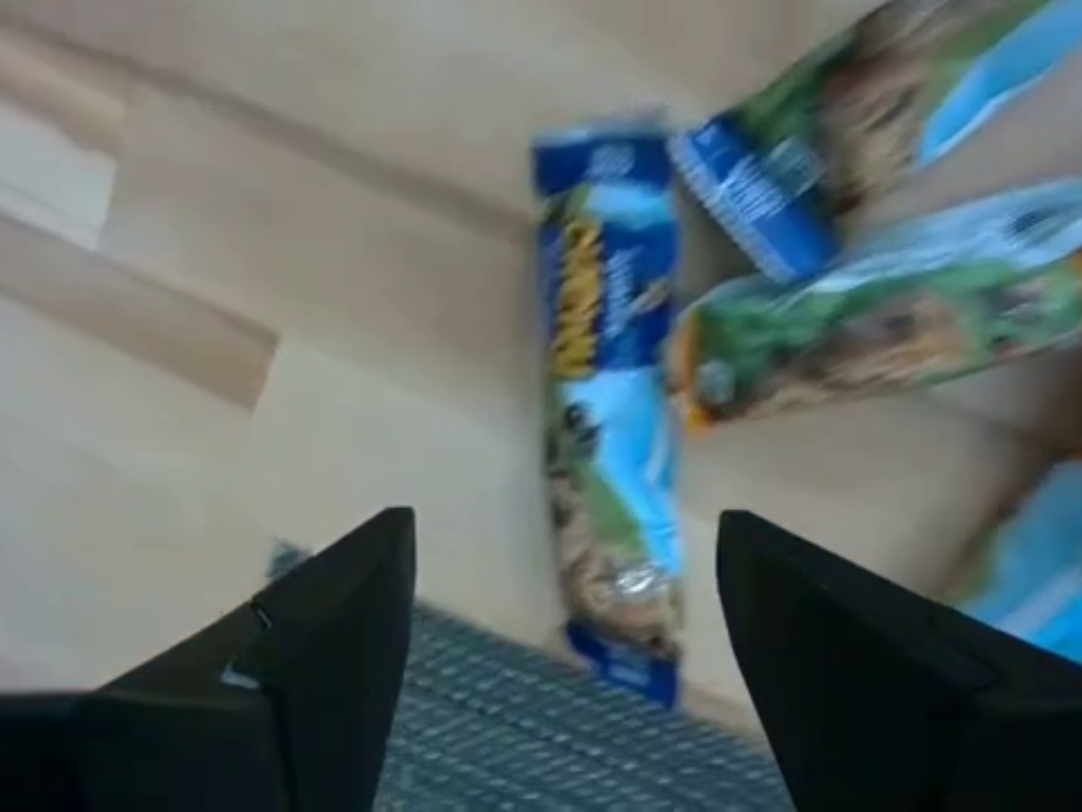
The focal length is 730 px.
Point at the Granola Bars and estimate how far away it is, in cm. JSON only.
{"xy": [612, 429], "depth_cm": 15.9}
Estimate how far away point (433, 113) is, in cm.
16.6
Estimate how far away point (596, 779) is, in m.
0.210
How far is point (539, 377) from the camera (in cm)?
18.1
